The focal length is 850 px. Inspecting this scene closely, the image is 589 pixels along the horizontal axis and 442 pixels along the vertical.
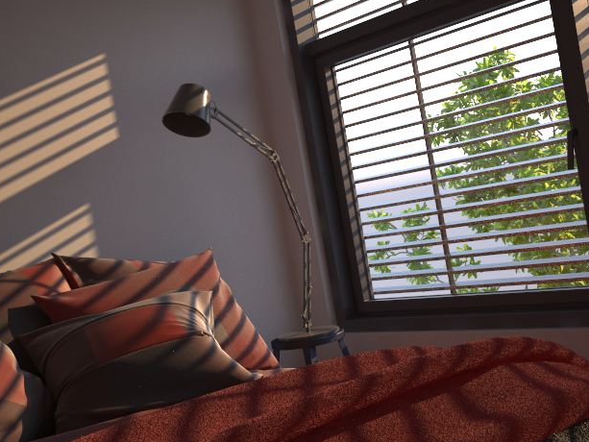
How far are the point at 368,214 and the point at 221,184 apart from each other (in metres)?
0.73

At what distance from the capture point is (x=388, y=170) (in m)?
4.03

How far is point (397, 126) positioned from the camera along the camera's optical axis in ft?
13.0

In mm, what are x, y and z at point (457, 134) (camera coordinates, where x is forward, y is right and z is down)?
(3707, 717, -382)

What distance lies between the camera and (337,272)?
4.21m

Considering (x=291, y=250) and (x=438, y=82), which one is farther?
(x=291, y=250)

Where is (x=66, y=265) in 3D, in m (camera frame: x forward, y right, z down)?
(3.32, -0.88, 0.17)

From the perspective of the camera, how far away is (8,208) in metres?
3.41

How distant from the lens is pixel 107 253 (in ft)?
12.0

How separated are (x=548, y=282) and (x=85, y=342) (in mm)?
1876

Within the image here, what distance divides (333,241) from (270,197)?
0.40m

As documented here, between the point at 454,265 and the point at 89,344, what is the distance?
1.80 metres

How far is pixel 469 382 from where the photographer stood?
6.78 feet

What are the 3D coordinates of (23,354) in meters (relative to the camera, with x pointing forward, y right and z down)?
(2.88, -0.90, 0.44)

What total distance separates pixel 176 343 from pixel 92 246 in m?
1.17

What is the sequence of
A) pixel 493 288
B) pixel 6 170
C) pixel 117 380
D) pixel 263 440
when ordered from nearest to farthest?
pixel 263 440 → pixel 117 380 → pixel 6 170 → pixel 493 288

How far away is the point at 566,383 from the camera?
201cm

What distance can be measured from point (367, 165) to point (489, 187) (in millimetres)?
712

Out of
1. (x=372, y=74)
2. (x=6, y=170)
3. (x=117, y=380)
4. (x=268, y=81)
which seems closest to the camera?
(x=117, y=380)

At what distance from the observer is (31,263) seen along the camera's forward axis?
11.3 feet

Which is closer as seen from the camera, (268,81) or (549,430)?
(549,430)

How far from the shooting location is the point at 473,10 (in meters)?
3.51

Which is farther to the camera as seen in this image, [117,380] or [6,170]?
[6,170]
